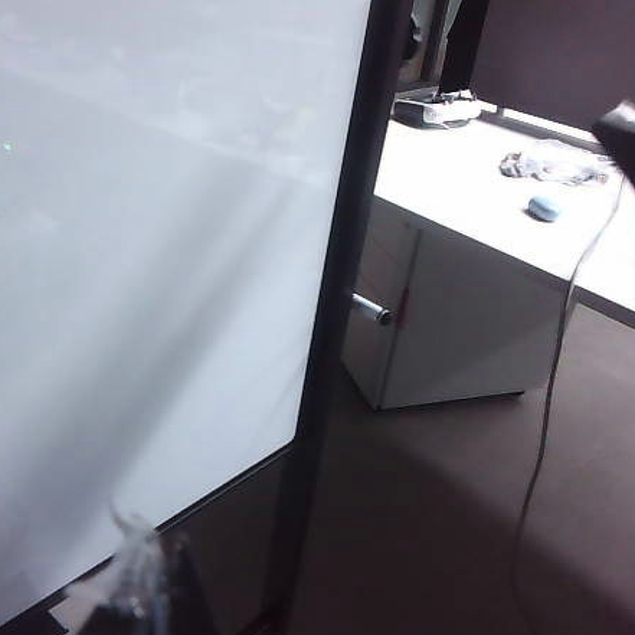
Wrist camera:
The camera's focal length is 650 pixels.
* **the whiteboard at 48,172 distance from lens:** 15.0in
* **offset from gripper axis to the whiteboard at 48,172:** left: 3.8in; down: 1.6in
